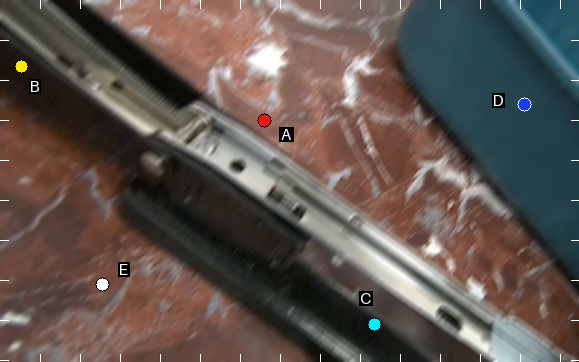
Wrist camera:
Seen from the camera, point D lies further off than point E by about 0.05 meters.
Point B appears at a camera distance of 0.11 meters.
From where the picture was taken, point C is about 0.12 meters away.
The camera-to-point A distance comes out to 0.17 meters.
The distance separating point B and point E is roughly 0.05 meters.
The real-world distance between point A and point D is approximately 0.11 meters.
